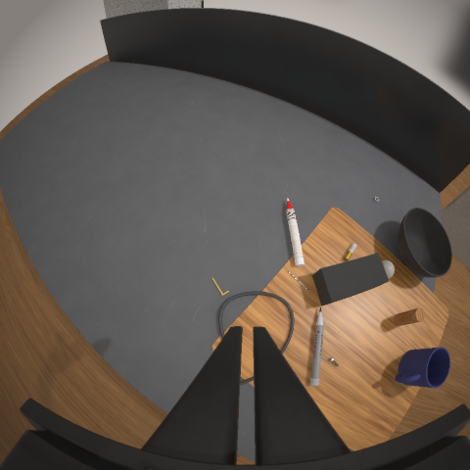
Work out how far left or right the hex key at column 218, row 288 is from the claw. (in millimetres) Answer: Left by 52 millimetres.
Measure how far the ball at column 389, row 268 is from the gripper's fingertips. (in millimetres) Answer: 391 millimetres.
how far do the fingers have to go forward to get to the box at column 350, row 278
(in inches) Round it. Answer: 10 inches.
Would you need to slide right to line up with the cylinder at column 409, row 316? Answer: Yes.
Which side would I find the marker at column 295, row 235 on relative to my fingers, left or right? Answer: Right.
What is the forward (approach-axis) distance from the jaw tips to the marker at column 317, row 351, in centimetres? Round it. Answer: 20 centimetres.
